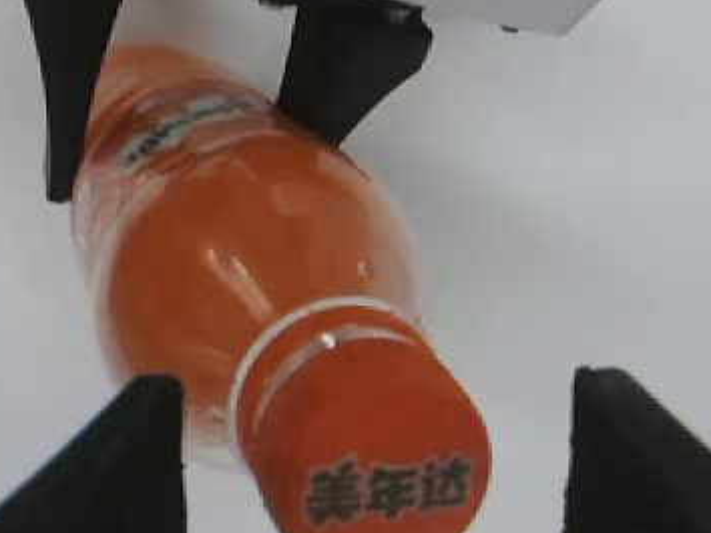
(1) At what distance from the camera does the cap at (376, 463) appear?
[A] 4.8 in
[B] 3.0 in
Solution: A
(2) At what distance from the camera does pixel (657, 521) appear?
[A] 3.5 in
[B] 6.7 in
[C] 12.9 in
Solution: A
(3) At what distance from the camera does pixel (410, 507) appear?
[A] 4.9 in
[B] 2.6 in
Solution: A
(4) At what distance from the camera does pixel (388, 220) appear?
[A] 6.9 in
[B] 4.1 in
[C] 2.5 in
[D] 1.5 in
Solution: A
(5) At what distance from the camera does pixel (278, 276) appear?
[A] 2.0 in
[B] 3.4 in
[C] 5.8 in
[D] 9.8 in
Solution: C
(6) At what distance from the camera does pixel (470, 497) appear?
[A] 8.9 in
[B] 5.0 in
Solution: B
